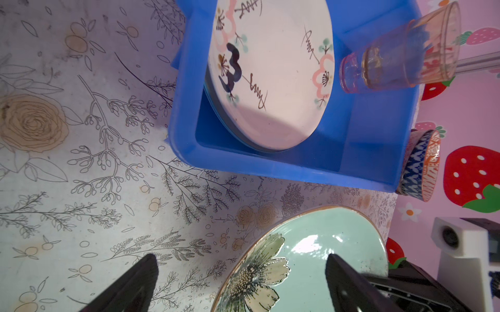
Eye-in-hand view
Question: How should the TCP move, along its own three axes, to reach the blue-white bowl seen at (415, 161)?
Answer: 281mm right / 35mm down / 188mm forward

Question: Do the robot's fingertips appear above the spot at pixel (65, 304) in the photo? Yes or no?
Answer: yes

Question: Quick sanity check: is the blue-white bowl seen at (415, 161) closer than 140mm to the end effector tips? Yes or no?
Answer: no

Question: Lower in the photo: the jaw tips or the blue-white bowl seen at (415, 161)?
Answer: the jaw tips

